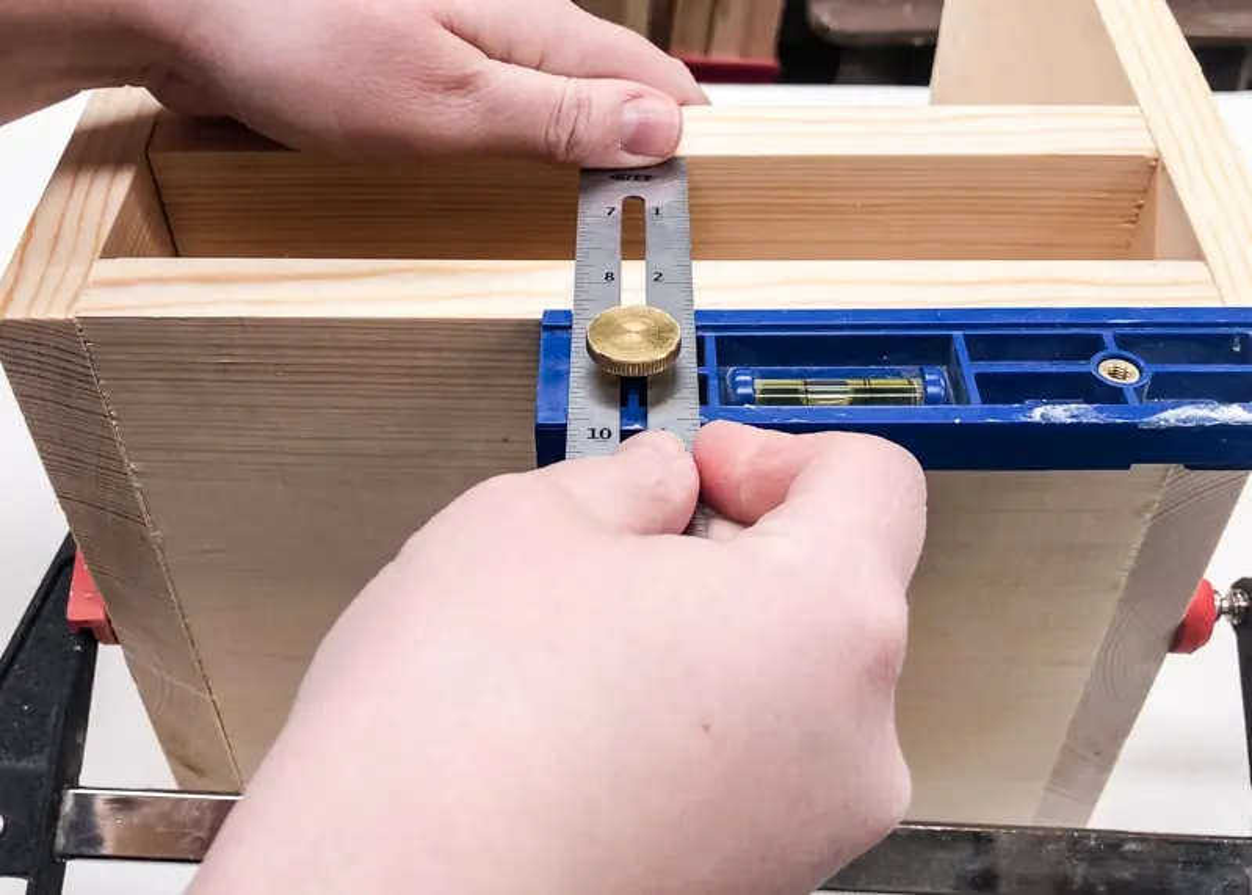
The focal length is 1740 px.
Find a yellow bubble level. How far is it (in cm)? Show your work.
Location: (839, 392)
Opposite edges: (752, 392), (923, 392)
Span in pixels = 923 - 752 = 171 px
Actual span ≈ 3.7 cm
Distance from the camera = focal length * actual span / span in pixels = 1740 * 3.7 / 171 = 37.6 cm
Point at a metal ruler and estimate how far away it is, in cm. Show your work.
Location: (657, 293)
Opposite edges: (635, 171), (688, 532)
Span in pixels = sqrt((688 - 635)^2 + (532 - 171)^2) = 365 px
Actual span ≈ 8.3 cm
Distance from the camera = focal length * actual span / span in pixels = 1740 * 8.3 / 365 = 39.6 cm
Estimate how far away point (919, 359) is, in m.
0.38
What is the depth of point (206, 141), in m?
0.45
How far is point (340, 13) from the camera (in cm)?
41.4
